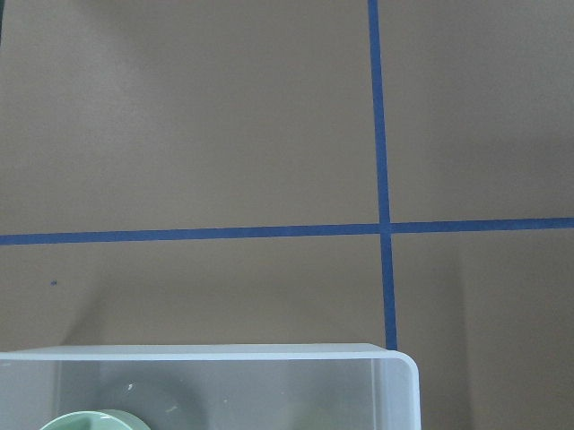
Question: Guess how far the spot at 134,183 is from the lens. (in cm)
Answer: The camera is separated from the spot at 134,183 by 41.1 cm.

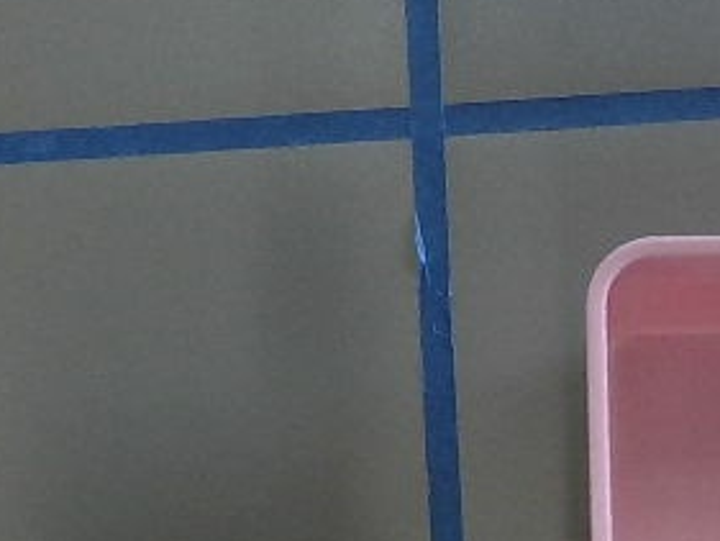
Question: Guess how far the spot at 552,365 is from the lens. (in cm)
Answer: The camera is separated from the spot at 552,365 by 35.5 cm.

